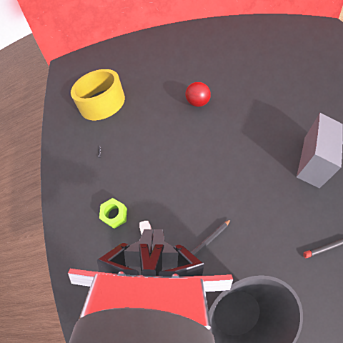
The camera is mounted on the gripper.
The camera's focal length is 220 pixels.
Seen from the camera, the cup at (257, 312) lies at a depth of 0.211 metres.
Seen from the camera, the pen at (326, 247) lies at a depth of 0.232 metres.
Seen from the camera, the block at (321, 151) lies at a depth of 0.240 metres.
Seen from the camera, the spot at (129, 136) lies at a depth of 0.353 metres.
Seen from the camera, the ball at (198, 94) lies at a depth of 0.340 metres.
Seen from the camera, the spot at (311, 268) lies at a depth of 0.230 metres.
